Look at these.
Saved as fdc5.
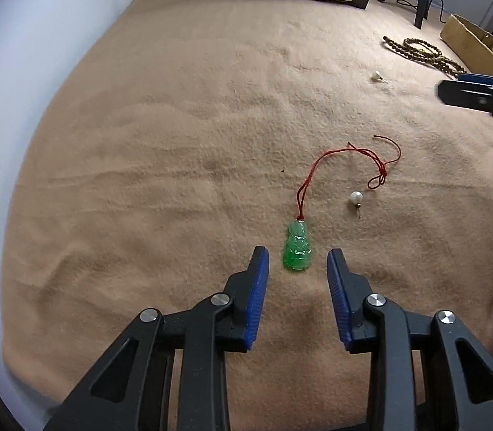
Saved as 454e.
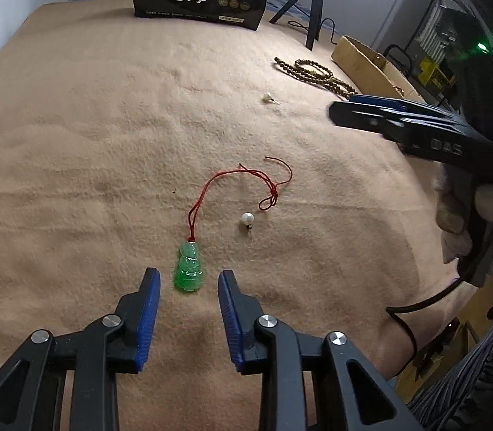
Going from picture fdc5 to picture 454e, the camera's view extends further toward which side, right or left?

right

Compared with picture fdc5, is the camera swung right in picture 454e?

yes

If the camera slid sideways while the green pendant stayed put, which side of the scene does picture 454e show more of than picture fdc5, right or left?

right

